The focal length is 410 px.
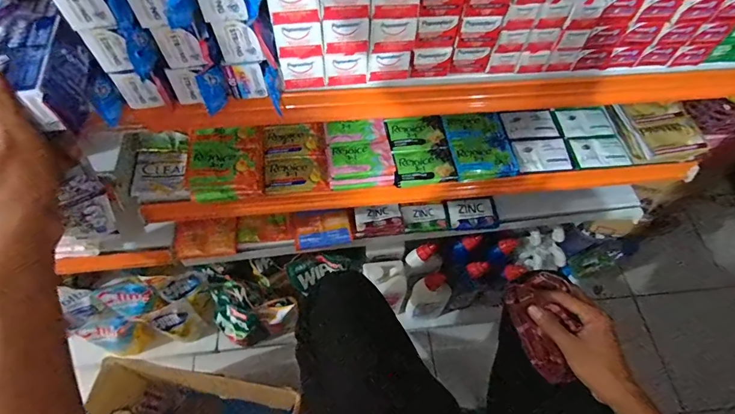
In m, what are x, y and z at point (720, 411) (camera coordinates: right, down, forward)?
(0.942, 0.545, 1.086)

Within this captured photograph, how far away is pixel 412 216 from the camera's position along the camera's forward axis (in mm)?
751

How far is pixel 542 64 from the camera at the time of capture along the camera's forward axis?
0.455 meters

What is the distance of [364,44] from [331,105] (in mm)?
80

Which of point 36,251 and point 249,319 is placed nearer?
point 36,251

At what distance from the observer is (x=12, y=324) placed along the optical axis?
0.922 ft

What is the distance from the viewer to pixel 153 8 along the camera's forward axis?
1.079ft

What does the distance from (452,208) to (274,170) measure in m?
0.343

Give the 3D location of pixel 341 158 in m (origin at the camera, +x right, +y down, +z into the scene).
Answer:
(-0.038, -0.072, 0.603)

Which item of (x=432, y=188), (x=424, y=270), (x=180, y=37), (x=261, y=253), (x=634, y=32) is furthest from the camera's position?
(x=424, y=270)

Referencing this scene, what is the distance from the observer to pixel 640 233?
3.300 ft

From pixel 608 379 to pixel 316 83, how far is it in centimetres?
46.8

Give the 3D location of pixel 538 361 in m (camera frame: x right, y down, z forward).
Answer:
(0.215, 0.195, 0.513)

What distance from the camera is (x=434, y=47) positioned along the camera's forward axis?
0.421 metres

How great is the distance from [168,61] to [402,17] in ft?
0.722

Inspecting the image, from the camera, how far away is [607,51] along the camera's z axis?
1.489 ft

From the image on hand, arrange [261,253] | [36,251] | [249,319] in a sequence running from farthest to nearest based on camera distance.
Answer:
1. [249,319]
2. [261,253]
3. [36,251]

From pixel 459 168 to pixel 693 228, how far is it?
3.597ft

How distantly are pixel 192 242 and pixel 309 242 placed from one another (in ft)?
0.669

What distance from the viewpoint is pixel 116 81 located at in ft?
1.260

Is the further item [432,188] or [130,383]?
[130,383]

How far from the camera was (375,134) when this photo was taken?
0.634 m

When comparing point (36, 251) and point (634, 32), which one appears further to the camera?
point (634, 32)
